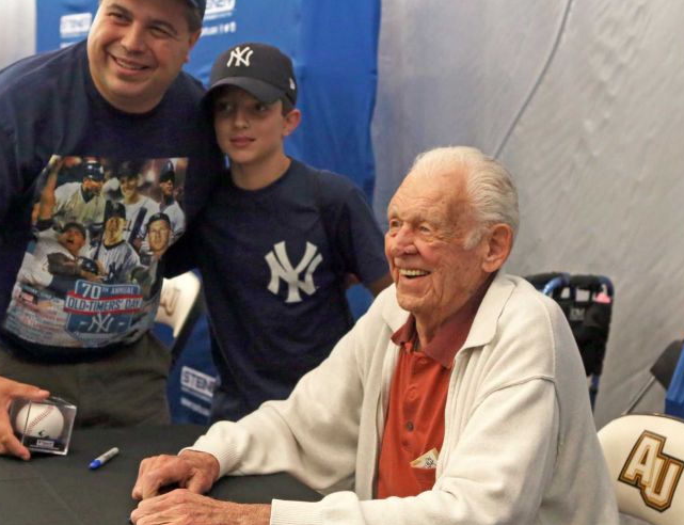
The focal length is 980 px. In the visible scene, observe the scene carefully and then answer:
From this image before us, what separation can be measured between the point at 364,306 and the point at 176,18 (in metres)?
1.86

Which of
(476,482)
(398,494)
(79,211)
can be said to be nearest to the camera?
(476,482)

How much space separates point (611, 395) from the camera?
3.48m

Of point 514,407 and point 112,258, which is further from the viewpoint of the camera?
point 112,258

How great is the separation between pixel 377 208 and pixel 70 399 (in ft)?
7.04

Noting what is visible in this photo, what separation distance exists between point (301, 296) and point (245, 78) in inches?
23.8

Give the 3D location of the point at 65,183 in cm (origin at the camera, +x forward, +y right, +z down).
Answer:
(215, -61, -18)

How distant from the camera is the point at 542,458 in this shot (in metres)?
1.58

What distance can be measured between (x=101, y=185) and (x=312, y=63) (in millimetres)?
1772

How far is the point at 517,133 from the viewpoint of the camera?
3835mm

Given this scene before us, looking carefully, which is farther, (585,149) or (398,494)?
(585,149)

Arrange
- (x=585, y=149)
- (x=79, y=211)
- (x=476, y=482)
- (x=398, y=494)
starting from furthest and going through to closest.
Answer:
1. (x=585, y=149)
2. (x=79, y=211)
3. (x=398, y=494)
4. (x=476, y=482)

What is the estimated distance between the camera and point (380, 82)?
14.3ft

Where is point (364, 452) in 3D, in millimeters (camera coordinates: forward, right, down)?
(1934, 44, 375)

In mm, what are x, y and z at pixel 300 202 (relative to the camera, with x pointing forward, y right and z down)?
(2657, -113, -164)

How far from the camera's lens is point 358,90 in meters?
3.77

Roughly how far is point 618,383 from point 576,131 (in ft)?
3.02

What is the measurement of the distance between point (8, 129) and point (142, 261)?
1.43 feet

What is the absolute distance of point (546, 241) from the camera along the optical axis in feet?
12.3

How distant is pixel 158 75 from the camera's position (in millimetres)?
2238

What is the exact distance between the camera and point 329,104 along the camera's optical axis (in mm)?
3827

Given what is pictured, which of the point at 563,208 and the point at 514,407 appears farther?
the point at 563,208

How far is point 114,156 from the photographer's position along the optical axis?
2.22 metres
